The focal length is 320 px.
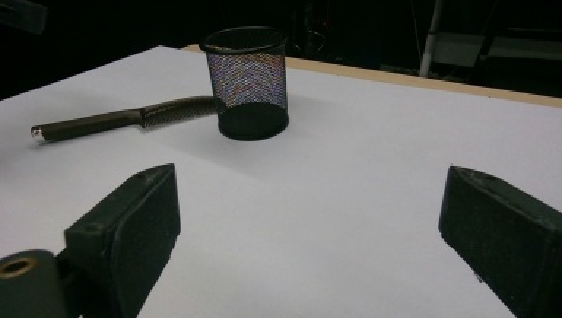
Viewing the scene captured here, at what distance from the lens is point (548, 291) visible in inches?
2.39

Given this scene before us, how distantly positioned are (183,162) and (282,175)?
103 millimetres

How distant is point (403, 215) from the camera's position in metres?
0.245

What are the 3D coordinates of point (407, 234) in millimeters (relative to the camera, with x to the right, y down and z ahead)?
(92, 55, 230)

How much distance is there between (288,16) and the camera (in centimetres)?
155.2

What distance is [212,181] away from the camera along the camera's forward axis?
29.1 centimetres

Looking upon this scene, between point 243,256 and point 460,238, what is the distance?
0.534 feet

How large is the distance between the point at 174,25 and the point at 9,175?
4.749ft

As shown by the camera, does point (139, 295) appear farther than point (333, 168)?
No

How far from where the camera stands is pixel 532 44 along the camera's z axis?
1.285 m

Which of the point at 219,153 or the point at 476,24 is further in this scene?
the point at 476,24

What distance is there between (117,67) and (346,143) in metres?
0.448

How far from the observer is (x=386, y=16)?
5.960 ft

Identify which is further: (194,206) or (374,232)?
(194,206)

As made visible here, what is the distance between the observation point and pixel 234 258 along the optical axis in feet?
0.725

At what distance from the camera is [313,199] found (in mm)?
265

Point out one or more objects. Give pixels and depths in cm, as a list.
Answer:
- cup (248, 80): 30.5 cm

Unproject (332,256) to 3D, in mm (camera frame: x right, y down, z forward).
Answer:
(35, 67, 219)
